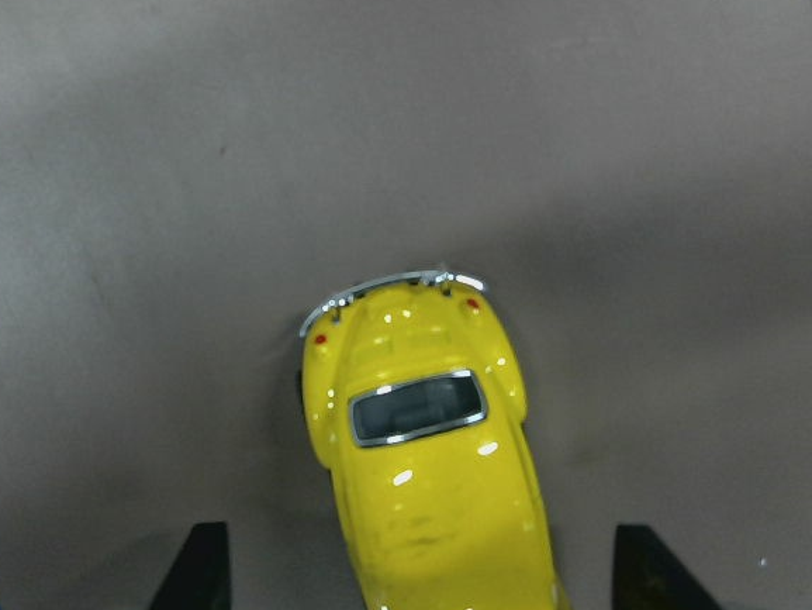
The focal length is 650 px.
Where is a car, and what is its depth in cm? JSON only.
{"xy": [415, 400], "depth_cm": 12.7}
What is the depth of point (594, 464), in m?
0.16
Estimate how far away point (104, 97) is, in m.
0.15
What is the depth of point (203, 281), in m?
0.15
